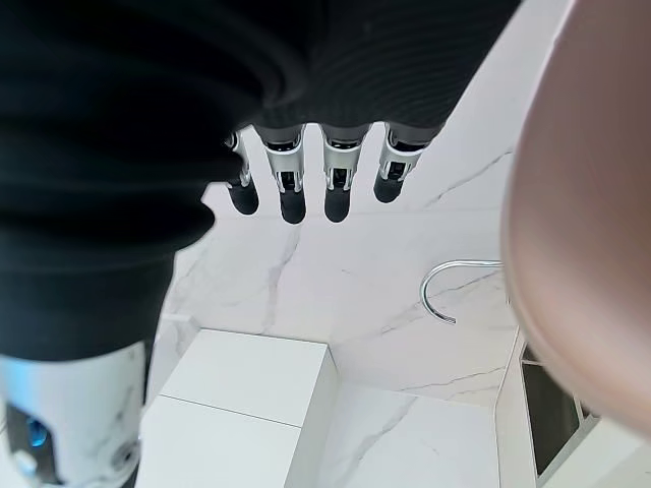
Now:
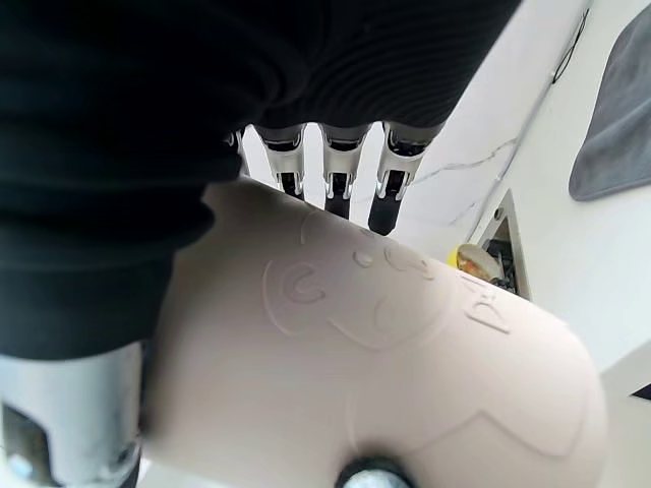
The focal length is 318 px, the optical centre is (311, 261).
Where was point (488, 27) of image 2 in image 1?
on the gripper
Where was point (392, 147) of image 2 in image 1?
on the gripper
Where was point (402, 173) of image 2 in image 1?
on the gripper
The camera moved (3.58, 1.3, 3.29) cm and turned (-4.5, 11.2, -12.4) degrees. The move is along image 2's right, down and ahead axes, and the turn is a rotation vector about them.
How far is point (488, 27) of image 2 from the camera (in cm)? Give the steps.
Same point in image 1: it moves with the camera, so can't triangulate
Depth by eye: about 6.4 cm
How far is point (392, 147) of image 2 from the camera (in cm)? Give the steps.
Same point in image 1: it moves with the camera, so can't triangulate
Depth by eye: about 12.1 cm
